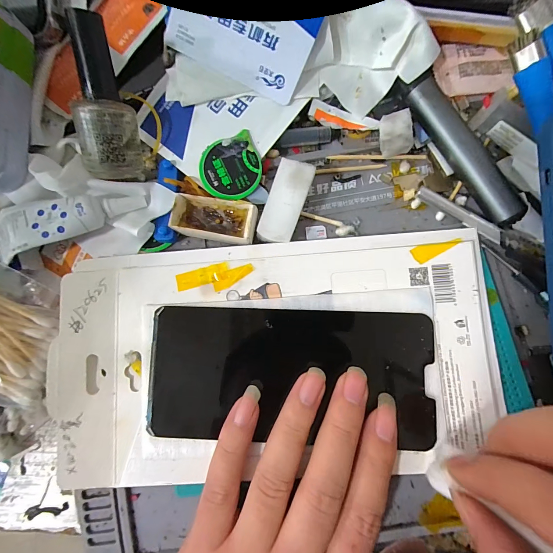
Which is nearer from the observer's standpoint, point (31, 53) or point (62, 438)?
point (62, 438)

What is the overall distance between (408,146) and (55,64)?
23.3 centimetres

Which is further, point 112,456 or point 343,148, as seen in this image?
point 343,148

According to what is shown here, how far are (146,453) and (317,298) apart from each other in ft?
0.413

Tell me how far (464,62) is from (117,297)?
9.89 inches

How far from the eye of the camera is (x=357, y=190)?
18.2cm

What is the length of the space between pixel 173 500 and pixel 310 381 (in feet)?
0.337

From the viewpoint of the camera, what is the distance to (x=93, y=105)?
0.512ft

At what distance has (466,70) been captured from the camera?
175 mm

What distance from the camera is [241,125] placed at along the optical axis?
0.582 feet

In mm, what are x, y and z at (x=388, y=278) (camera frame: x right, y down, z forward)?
(63, 1, 160)

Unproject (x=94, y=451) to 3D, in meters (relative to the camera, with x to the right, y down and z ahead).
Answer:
(-0.099, 0.095, 0.152)

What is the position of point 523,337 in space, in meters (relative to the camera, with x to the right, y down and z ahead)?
(0.142, 0.035, 0.164)

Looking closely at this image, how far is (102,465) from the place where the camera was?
0.151 meters

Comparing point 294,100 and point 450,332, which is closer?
point 450,332

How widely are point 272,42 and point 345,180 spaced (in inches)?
3.52

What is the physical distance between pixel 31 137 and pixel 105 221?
0.066m

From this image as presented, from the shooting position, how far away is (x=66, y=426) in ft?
0.489

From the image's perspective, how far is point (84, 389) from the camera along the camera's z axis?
15.5 cm

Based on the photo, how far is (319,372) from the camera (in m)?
0.145

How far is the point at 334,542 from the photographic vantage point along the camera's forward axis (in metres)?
0.127
